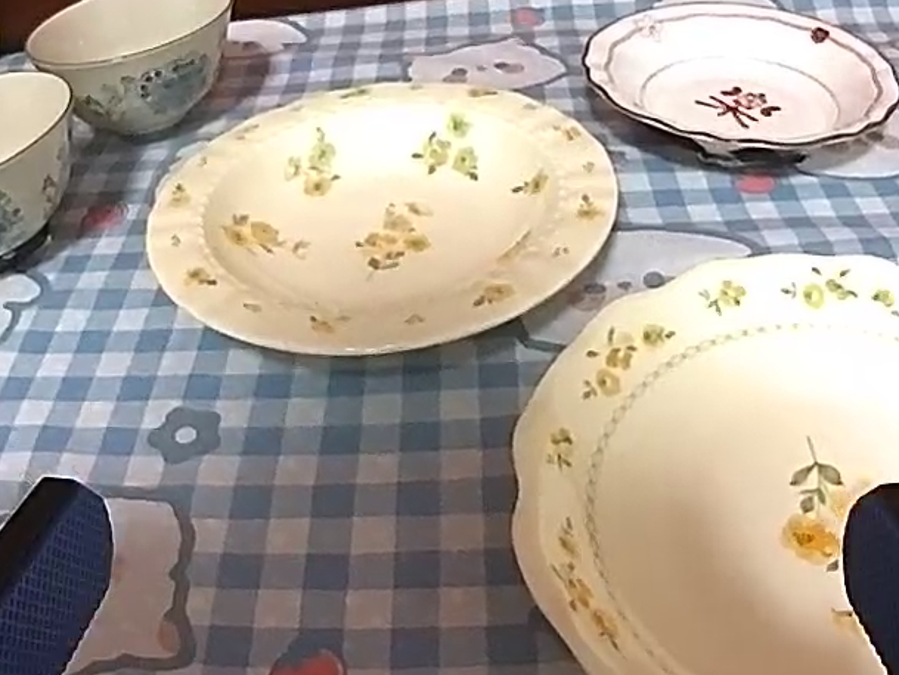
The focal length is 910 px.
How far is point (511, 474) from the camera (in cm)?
30.6
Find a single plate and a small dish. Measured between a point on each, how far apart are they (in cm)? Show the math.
Single plate: pixel (383, 214), depth ≈ 42.3 cm
Small dish: pixel (741, 96), depth ≈ 50.0 cm
Difference across the image ≈ 20.7 cm
Depth difference = 50.0 − 42.3 = 7.7 cm
Straight-line distance = √(difference across the image² + depth difference²) = √(20.7² + 7.7²) = 22.1 cm
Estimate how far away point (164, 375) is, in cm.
35.3
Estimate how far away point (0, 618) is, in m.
0.08
